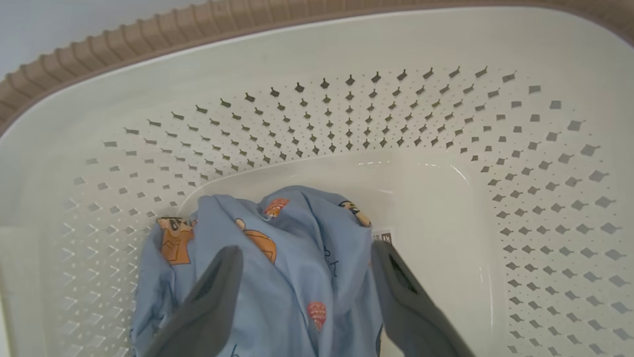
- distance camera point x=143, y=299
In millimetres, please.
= 202
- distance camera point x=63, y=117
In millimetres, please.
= 131
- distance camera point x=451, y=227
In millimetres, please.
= 236
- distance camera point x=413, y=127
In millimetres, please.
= 212
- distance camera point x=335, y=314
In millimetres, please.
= 198
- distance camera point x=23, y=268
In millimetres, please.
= 143
